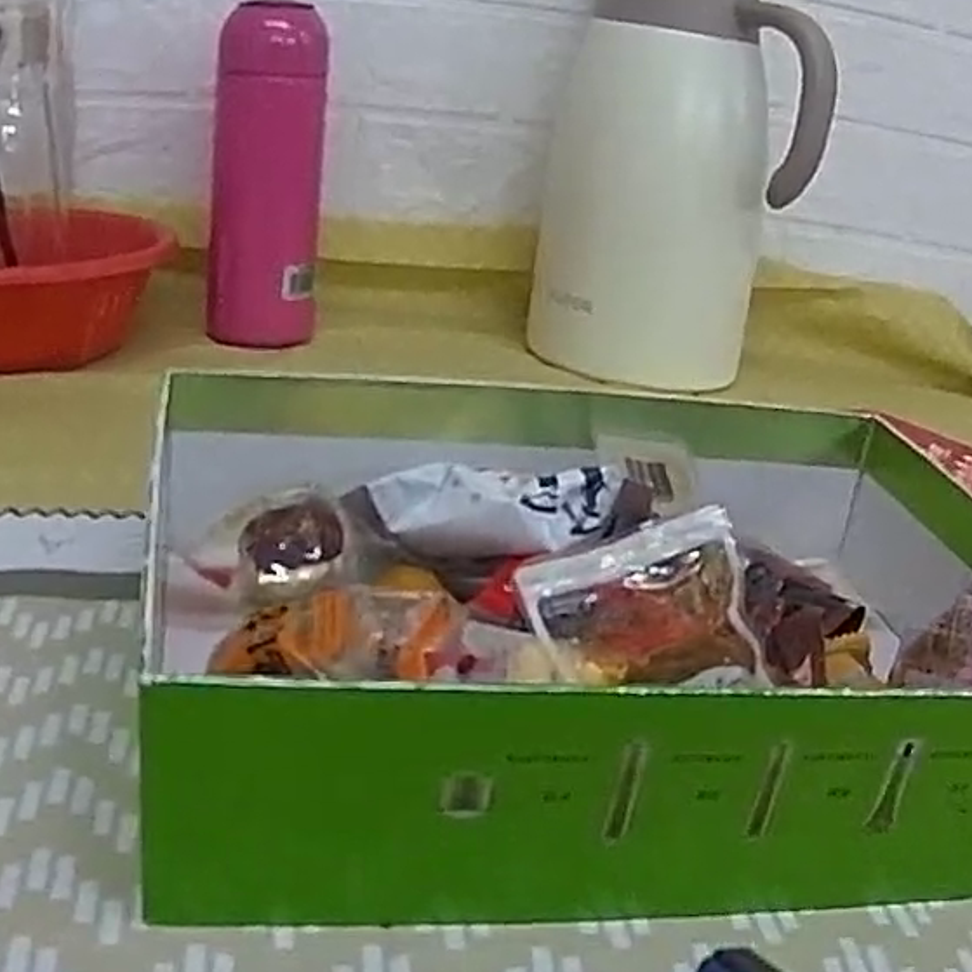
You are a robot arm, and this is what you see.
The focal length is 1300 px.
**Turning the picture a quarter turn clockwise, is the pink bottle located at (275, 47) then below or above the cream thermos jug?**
Above

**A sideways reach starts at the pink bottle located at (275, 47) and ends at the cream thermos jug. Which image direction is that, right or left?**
Right

